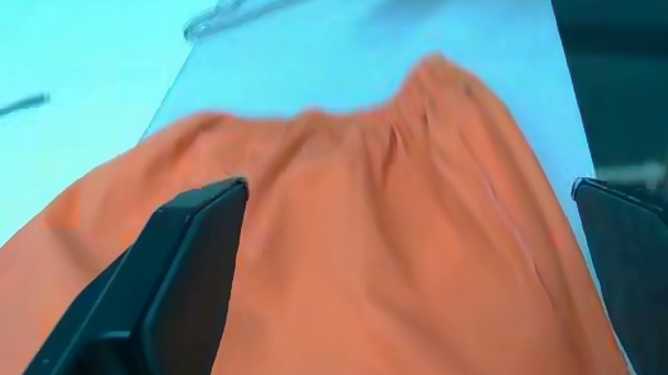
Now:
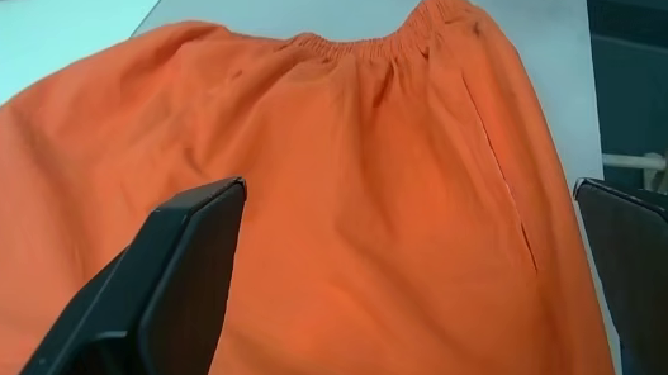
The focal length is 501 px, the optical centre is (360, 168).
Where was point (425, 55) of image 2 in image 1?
[423, 119]
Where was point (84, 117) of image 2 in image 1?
[115, 214]
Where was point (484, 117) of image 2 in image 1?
[486, 171]
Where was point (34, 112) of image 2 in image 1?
[67, 217]
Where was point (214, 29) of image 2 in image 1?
[225, 117]
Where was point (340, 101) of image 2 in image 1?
[352, 173]
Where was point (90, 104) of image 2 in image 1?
[119, 201]
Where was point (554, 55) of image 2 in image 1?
[540, 99]
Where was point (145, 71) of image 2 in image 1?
[166, 164]
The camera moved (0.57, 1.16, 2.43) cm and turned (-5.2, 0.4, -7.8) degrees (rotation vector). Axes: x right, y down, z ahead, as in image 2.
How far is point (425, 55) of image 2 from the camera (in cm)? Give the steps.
Same point in image 1: (423, 119)
Lens distortion: small
Corrected for the turn = (423, 119) rotated by (5.2, -0.4, 7.8) degrees = (429, 82)
Shift in y = 82 - 55 = 27 px
Pixels from centre = 82 - 168 = -86 px
Depth = (focal length · move down - pixels from centre · move ahead) / shift = (501 · 1.16 - (-86) · 2.43) / 27 = (581.16 - (-208.98)) / 27 = 790.14 / 27 = 29.3 cm
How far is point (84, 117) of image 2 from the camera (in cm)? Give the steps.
Same point in image 1: (115, 214)
Lens distortion: small
Corrected for the turn = (115, 214) rotated by (5.2, -0.4, 7.8) degrees = (110, 135)
Shift in x = 110 - 84 = 26 px
Pixels from centre = 110 - 360 = -250 px
Depth = (focal length · move right - pixels from centre · move ahead) / shift = (501 · 0.57 - (-250) · 2.43) / 26 = (285.57 - (-607.5)) / 26 = 893.07 / 26 = 34.3 cm
